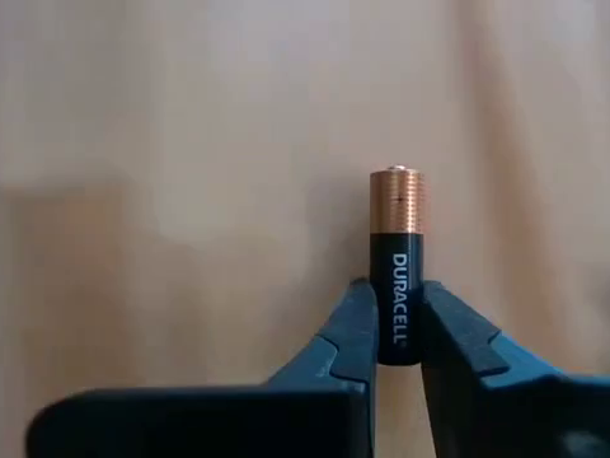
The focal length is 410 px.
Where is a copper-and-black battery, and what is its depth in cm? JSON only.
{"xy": [395, 183], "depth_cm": 9.5}
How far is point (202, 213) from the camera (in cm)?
11.1
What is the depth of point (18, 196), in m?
0.110
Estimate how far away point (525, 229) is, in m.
0.114
